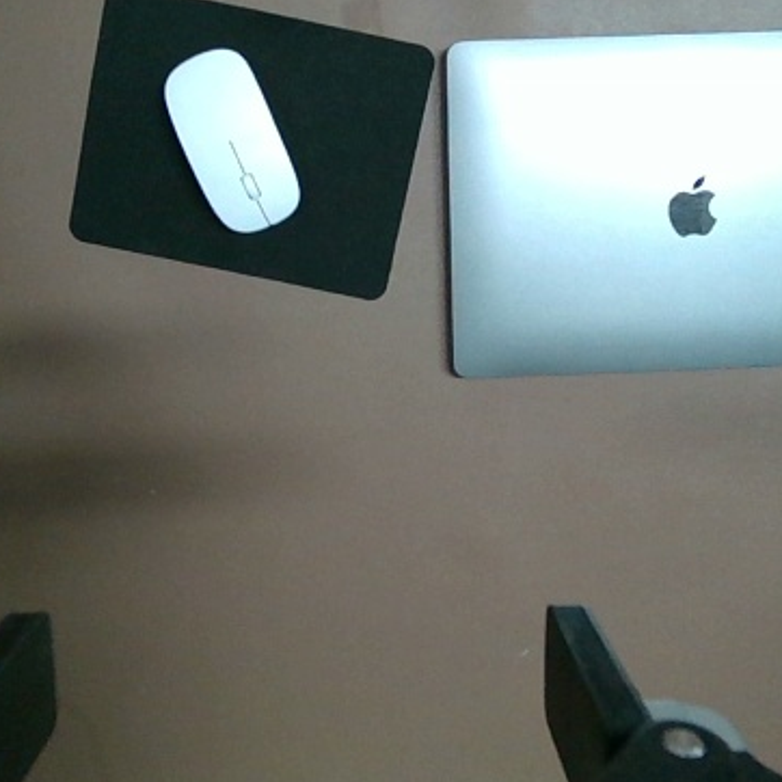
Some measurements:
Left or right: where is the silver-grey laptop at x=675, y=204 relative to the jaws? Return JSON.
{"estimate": "right"}
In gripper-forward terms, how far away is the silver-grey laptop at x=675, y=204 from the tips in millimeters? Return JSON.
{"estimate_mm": 372}
